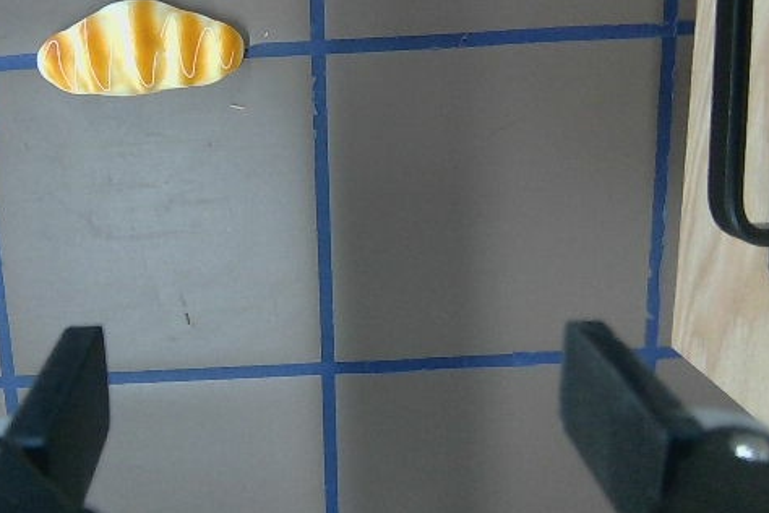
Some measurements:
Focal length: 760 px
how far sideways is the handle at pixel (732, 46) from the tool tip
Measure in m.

0.167 meters right.

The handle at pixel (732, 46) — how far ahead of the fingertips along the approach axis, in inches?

~6.4 inches.

